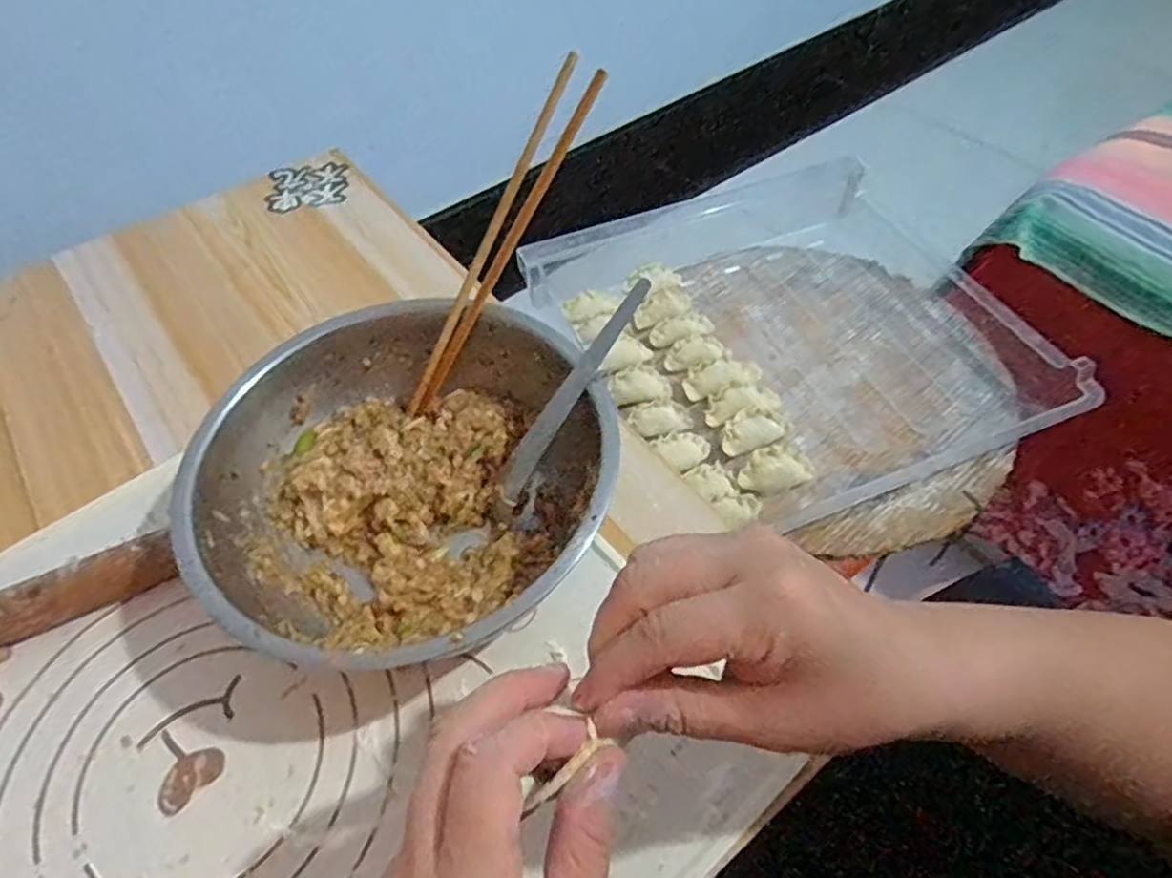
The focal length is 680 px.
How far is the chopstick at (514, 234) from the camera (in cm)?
41.4
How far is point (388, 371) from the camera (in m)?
0.351
